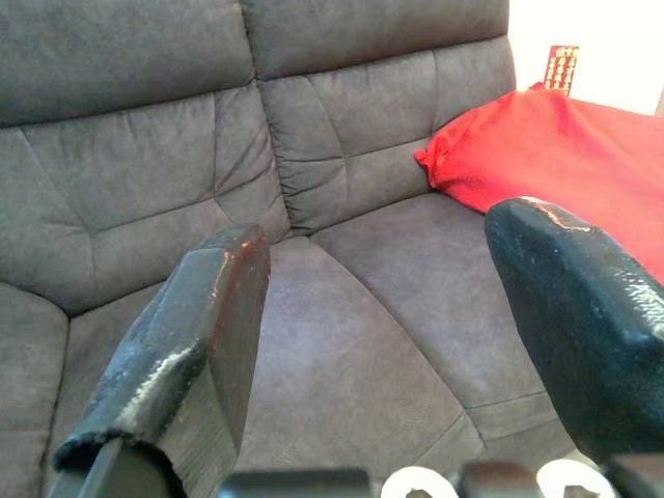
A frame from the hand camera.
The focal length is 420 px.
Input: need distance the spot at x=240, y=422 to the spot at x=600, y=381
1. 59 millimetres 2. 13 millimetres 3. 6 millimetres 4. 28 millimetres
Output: 1.
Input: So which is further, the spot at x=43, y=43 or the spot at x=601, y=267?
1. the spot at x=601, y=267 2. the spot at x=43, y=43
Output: 2.
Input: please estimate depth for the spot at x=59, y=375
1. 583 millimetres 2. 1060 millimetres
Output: 1.
